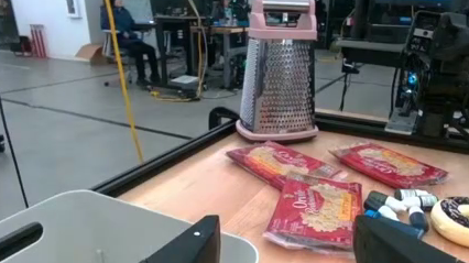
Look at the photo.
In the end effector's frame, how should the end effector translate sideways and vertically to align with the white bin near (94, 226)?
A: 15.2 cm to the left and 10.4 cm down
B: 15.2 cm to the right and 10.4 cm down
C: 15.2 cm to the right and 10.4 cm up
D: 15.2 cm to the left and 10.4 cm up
A
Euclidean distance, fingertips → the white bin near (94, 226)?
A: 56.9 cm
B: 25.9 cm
B
